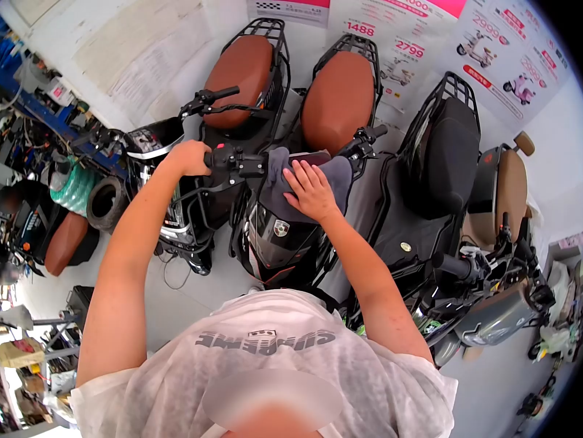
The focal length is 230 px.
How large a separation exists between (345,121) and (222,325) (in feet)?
3.219

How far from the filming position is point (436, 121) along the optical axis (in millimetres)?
943

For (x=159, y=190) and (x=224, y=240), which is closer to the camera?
(x=159, y=190)

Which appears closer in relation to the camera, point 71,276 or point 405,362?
point 405,362

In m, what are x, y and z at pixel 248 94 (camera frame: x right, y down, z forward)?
(-0.217, -0.686, 1.081)

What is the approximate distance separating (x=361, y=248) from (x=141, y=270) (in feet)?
1.374

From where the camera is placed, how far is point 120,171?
1118 millimetres

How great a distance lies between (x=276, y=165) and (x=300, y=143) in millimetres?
936

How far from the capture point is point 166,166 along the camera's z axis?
408 millimetres

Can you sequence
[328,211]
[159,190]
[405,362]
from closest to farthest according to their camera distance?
[405,362] → [159,190] → [328,211]

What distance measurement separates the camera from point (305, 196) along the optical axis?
536 millimetres

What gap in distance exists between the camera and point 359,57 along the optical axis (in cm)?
103.8

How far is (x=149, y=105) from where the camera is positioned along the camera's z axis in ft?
3.022

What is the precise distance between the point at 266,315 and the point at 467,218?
1.615 meters

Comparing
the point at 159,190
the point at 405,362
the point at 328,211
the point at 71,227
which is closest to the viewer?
the point at 405,362

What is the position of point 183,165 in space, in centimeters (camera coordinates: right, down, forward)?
(-23.1, -11.7, 43.5)

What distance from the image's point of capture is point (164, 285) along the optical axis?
1.502 metres

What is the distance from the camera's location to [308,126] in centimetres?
102.9

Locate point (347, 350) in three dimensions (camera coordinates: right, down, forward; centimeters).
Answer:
(7.6, 16.6, 24.6)

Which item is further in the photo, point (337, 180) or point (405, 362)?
point (337, 180)

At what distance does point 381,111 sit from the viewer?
174.9 cm

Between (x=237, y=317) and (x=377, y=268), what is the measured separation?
0.913 ft

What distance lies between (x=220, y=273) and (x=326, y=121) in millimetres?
1218
